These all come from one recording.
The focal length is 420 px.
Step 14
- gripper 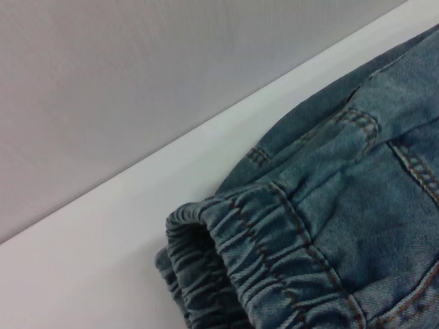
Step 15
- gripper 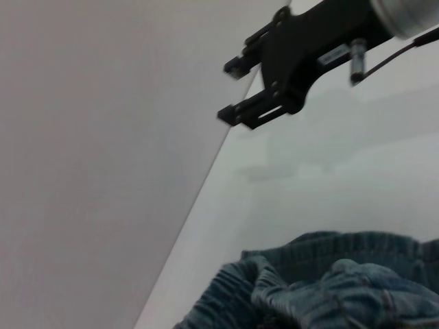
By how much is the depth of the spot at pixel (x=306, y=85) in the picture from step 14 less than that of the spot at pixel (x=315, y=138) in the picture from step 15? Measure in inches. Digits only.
6.3
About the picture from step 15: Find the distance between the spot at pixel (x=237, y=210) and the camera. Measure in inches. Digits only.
18.6
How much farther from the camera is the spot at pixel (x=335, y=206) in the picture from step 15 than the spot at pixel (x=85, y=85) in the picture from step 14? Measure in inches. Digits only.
7.1
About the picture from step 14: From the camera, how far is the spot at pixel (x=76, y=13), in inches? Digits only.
8.0
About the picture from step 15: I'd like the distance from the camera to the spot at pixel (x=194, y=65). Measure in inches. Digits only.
18.2
